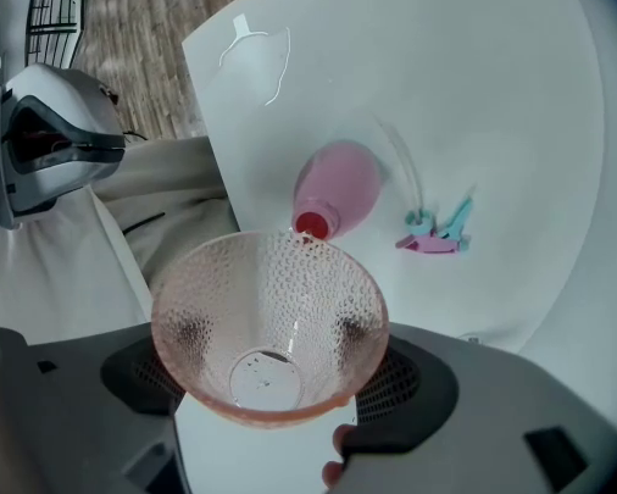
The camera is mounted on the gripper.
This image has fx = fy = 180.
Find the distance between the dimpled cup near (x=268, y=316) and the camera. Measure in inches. 3.8in
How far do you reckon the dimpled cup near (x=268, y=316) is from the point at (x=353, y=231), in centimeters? 20.0cm
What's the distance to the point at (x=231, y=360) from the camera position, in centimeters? 9.5cm
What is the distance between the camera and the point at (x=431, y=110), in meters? 0.159m
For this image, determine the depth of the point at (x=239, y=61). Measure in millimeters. 172mm
